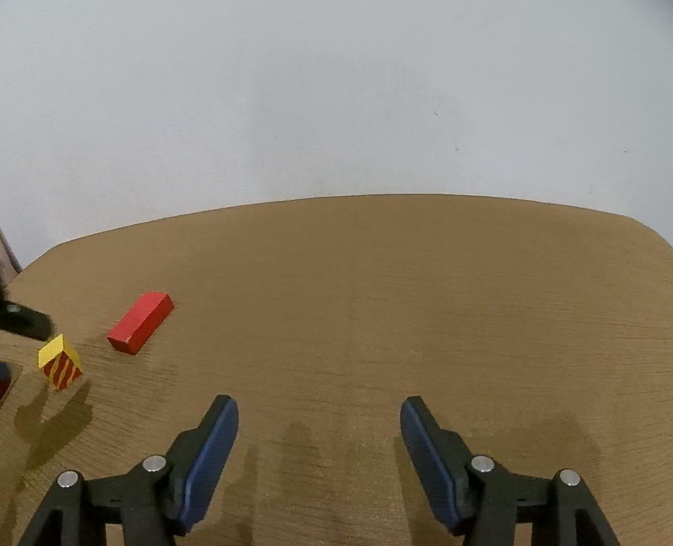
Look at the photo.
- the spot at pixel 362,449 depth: 124 mm
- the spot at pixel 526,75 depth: 320 mm
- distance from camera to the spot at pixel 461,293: 204 mm
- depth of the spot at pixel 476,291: 203 mm
